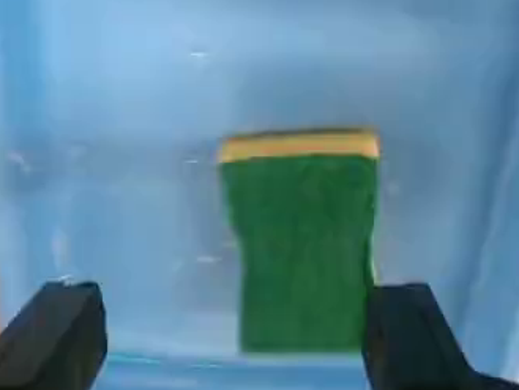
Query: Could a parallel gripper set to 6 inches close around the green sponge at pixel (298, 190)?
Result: yes
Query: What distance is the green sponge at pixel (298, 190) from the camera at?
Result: approximately 26.6 centimetres
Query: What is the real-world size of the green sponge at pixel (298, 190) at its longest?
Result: approximately 10.6 centimetres
